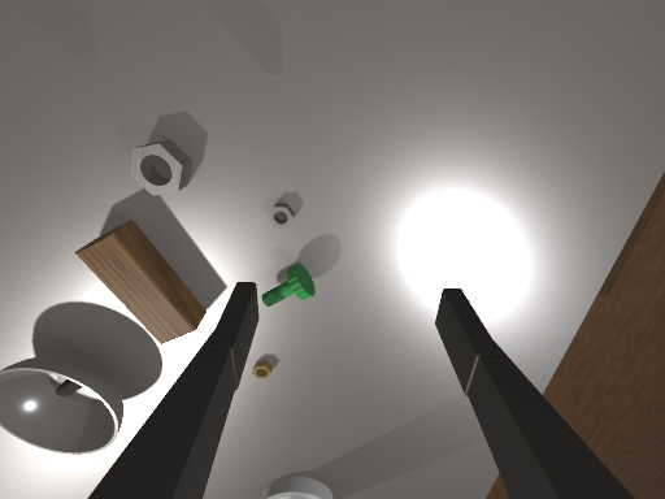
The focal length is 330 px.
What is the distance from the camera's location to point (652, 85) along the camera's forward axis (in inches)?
8.14

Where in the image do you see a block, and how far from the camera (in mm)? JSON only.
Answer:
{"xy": [143, 282], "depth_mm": 248}

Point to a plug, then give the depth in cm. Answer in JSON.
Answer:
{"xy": [68, 387], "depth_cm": 31.5}

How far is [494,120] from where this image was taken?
0.218 metres

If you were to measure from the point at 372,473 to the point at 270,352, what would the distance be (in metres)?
0.219

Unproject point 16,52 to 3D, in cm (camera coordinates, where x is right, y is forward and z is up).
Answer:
(-19.7, 20.6, 12.3)

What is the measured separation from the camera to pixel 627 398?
5.194ft

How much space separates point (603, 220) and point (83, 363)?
449mm

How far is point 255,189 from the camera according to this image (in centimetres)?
24.2

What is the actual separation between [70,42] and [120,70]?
0.030 metres

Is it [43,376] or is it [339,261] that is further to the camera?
[43,376]

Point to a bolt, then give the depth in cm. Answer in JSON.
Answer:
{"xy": [295, 285], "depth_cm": 24.7}

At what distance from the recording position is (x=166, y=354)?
0.318m

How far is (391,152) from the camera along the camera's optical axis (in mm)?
229

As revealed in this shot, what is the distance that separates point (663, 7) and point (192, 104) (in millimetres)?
285

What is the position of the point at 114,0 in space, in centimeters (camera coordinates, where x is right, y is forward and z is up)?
(-12.7, 19.3, 14.5)

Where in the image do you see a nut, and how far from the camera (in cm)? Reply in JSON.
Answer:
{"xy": [277, 220], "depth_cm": 24.8}

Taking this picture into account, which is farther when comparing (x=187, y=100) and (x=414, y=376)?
(x=414, y=376)

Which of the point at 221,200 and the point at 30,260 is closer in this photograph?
the point at 221,200

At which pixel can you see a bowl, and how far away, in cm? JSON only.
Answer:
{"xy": [57, 415], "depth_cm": 33.8}

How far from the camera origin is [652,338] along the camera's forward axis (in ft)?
4.651

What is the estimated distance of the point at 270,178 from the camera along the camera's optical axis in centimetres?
23.9
